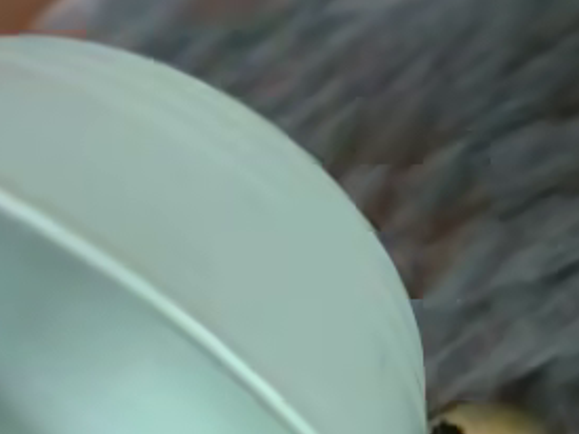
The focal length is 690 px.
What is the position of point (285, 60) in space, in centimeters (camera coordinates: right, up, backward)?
(-0.1, 10.2, -45.2)

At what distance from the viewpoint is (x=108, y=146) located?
0.080m

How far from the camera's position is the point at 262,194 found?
0.089m

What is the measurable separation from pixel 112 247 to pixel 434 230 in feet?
1.143

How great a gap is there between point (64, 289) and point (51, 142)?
2.88 inches

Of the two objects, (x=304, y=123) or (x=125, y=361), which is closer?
(x=125, y=361)

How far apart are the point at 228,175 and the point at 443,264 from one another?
320 millimetres

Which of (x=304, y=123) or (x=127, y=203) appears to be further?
(x=304, y=123)

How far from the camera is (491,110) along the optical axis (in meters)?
0.422

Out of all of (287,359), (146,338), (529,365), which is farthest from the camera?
(529,365)

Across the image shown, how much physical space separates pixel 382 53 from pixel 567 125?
0.131 metres

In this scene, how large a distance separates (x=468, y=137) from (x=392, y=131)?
0.048 metres

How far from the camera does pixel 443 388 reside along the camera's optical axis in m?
0.358

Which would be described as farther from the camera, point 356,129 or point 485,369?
point 356,129

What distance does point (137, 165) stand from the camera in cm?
7.9

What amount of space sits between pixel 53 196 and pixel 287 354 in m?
0.027

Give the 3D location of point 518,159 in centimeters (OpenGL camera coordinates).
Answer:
(14.5, 3.7, -41.3)

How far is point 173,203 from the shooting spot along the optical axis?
0.253 ft

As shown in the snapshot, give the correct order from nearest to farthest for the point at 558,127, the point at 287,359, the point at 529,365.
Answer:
the point at 287,359 < the point at 529,365 < the point at 558,127

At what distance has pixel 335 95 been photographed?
44.3 centimetres

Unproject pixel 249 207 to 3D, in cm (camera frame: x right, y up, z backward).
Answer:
(-0.4, 0.1, -8.5)

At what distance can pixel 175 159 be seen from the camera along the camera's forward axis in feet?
0.276

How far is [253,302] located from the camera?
0.239 ft
